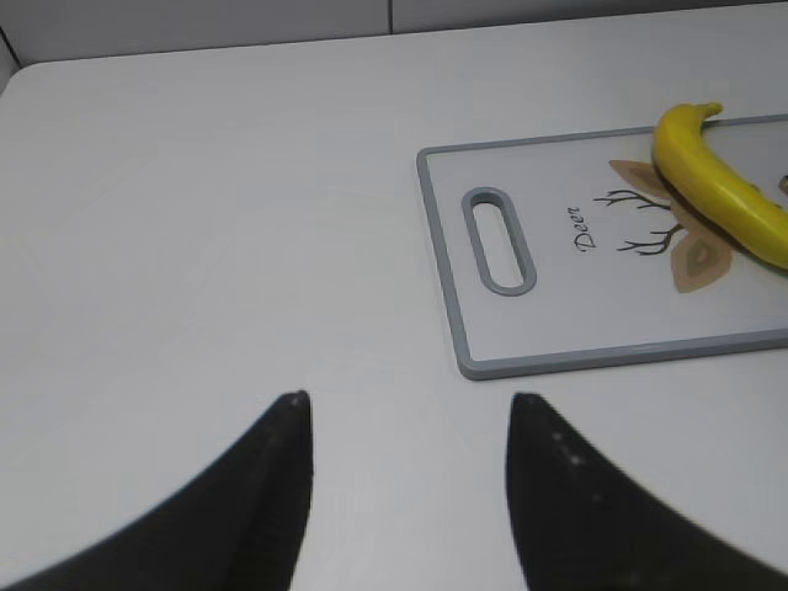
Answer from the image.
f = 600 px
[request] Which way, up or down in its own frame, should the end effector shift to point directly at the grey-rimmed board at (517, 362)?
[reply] down
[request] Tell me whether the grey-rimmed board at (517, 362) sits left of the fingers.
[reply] no
